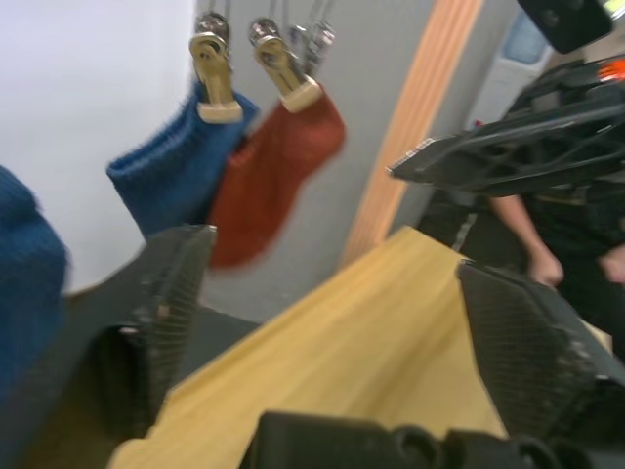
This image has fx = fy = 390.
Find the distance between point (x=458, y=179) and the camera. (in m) Around 0.128 m
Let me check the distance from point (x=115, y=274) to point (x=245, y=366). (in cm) Around 26.8 cm
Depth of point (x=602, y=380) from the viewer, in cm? Around 5.9 cm
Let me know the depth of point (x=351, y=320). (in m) Around 0.384 m
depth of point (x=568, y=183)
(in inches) Around 4.8 in
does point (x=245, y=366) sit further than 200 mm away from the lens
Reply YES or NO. YES
